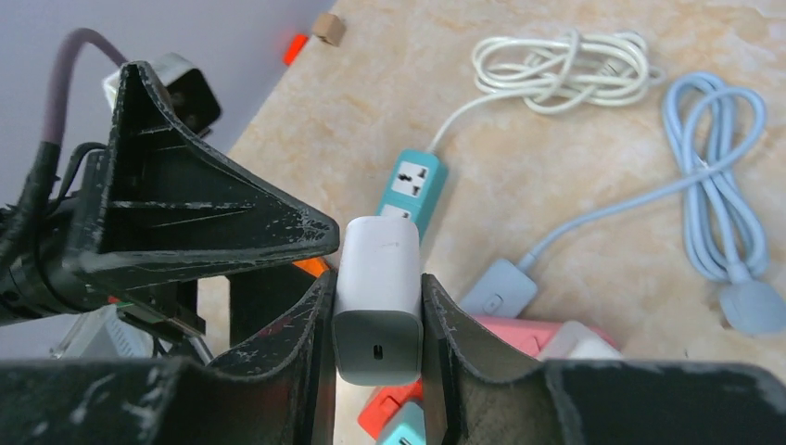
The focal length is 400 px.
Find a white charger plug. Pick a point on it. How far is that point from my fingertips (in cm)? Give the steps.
Where the fingertips would meet: at (382, 280), depth ≈ 14.9 cm
White charger plug: at (377, 324), depth ≈ 11.3 cm
Forward = object depth − fingertip depth = 11.3 − 14.9 = -3.6 cm
Right of the fingertips ≈ 0.0 cm
Down from the fingertips ≈ 0.8 cm
Distance = √(forward² + right² + down²) = √((-3.6)² + 0.0² + 0.8²) = 3.7 cm
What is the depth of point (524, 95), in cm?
39.6
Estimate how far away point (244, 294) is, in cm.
23.5
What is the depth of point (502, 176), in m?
0.409
